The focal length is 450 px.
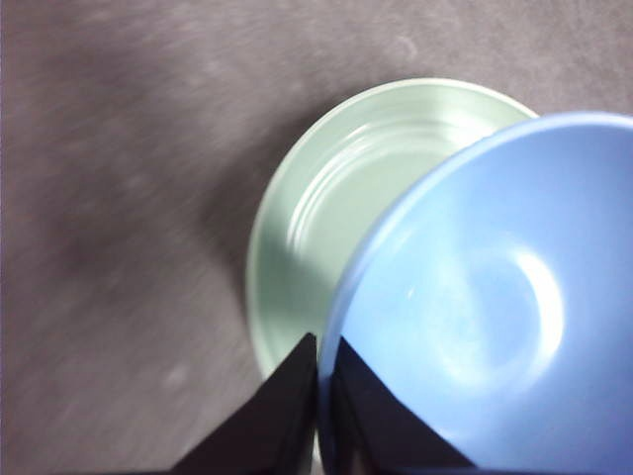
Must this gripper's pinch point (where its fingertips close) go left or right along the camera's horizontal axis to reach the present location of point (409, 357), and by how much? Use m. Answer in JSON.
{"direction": "right", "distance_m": 0.029}

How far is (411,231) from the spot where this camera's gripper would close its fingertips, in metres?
0.046

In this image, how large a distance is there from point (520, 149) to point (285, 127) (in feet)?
0.461

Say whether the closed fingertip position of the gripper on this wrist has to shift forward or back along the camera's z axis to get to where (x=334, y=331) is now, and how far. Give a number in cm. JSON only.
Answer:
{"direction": "back", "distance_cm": 2.0}

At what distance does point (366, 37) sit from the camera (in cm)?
25.4

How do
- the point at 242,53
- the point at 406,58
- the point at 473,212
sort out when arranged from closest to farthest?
the point at 473,212 < the point at 242,53 < the point at 406,58

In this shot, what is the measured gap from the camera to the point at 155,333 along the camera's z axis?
20.4cm

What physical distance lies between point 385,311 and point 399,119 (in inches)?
4.78

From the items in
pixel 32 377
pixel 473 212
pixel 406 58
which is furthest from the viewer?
pixel 406 58

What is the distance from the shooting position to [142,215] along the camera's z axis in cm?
21.0

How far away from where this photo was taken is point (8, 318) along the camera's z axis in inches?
7.50

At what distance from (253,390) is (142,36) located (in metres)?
0.181

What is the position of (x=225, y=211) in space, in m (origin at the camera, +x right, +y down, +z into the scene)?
(-0.049, -0.013, 0.220)

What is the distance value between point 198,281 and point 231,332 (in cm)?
2.9

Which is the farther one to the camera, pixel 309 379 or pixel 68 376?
pixel 68 376

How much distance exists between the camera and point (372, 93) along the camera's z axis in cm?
22.0

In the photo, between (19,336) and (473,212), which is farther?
(19,336)

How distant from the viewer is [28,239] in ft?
0.646

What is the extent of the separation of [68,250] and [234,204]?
2.99 inches

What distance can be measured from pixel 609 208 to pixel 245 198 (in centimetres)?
15.3

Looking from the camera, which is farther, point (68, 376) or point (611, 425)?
point (68, 376)

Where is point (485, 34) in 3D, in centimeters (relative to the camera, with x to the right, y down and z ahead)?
(9.8, -12.4, 27.4)

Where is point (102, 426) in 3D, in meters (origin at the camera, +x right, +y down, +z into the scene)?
(-0.095, 0.080, 0.193)

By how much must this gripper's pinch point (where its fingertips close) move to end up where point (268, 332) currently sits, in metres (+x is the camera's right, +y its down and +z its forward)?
(-0.025, 0.011, 0.071)

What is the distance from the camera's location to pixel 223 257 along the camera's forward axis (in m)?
0.217

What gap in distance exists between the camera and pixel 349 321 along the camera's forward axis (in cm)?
14.2

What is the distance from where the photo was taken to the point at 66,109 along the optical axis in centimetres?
20.9
